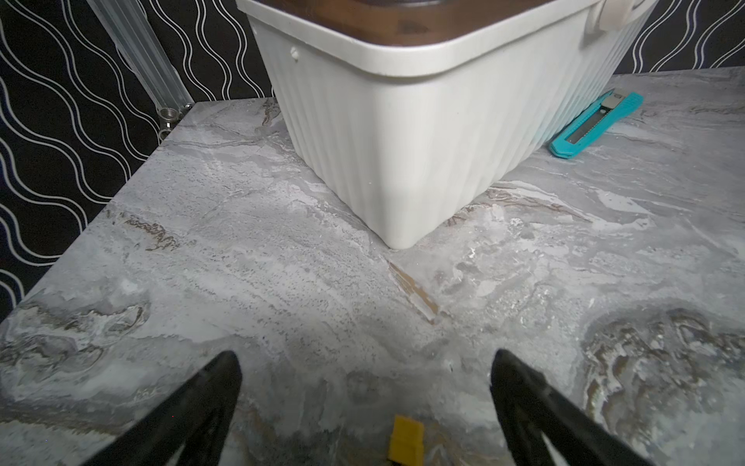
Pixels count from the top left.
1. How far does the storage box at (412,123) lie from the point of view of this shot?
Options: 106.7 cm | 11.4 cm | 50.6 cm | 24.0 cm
11.4 cm
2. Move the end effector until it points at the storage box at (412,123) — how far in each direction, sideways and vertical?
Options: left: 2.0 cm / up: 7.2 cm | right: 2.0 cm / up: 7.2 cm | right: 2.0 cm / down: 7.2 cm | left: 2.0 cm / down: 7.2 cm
right: 2.0 cm / up: 7.2 cm
